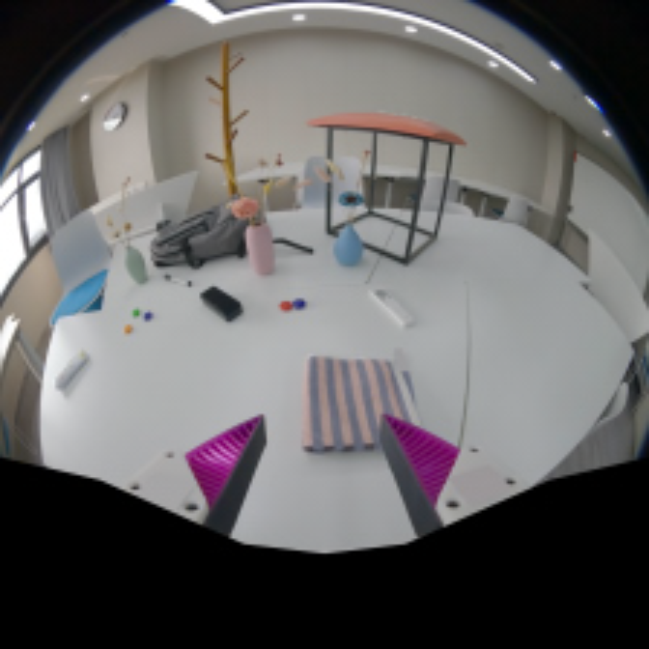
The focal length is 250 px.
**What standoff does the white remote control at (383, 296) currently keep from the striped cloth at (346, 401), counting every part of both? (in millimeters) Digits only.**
118

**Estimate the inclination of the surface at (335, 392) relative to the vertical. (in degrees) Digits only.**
87

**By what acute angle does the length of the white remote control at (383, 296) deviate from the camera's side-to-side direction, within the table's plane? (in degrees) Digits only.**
62

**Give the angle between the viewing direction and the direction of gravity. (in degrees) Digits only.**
46

